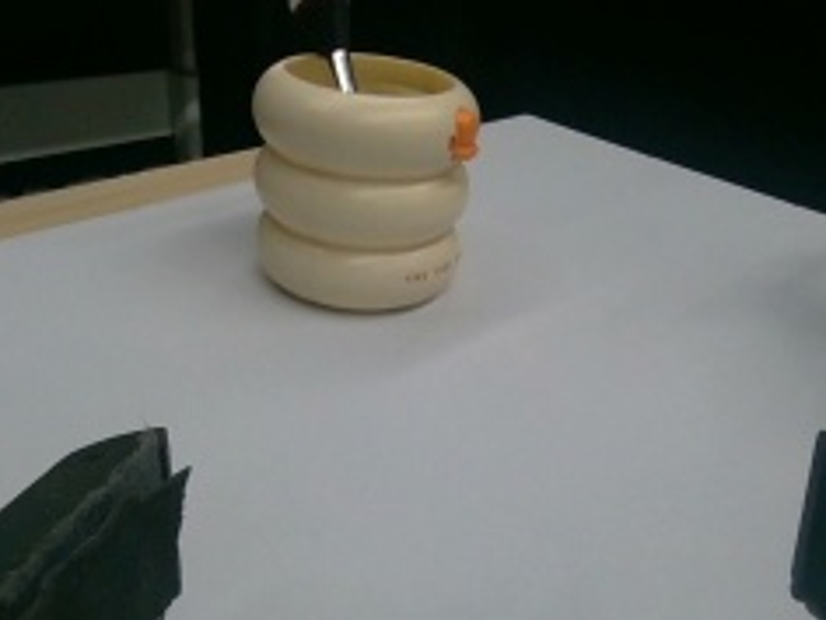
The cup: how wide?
9.6cm wide.
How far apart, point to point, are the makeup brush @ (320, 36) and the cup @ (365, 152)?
I'd say 9.2cm.
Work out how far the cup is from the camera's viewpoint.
That's 31.6cm.
